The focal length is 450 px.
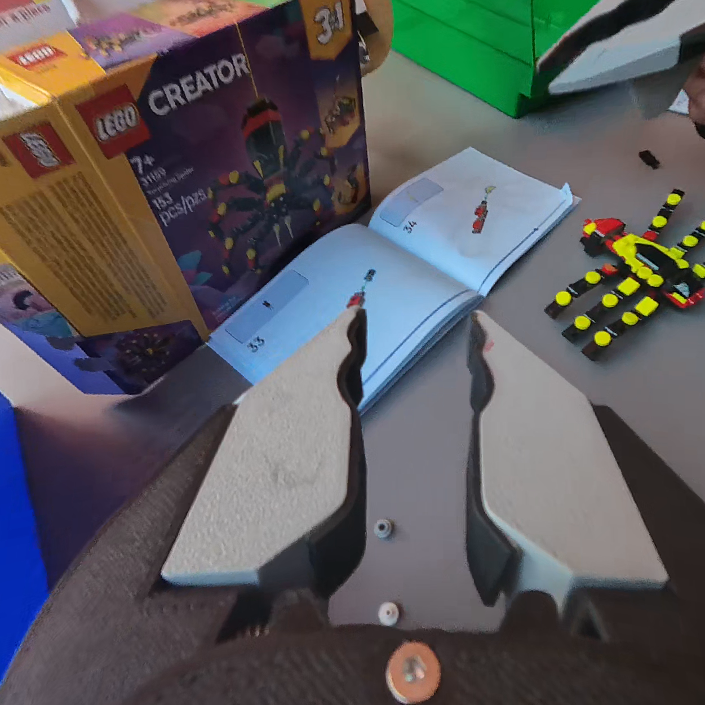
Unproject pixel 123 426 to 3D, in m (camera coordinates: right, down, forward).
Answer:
(-0.113, 0.038, 0.256)

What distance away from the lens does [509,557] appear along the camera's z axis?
0.066m

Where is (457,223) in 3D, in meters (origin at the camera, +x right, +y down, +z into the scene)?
(0.077, -0.090, 0.308)

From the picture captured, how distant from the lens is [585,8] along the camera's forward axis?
0.464 metres

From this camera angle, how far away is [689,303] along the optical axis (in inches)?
9.40

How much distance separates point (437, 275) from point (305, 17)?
14.5 cm

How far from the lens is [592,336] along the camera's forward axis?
0.250 meters

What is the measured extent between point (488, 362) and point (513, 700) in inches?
2.67

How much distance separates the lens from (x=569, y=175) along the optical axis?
342mm

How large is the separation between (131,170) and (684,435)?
11.10 inches

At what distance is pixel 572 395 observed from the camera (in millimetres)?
90

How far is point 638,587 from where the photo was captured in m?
0.056

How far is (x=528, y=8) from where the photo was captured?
1.056 feet

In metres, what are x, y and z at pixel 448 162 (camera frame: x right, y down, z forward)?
(0.082, -0.153, 0.356)

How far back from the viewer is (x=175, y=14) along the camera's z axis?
0.680 ft
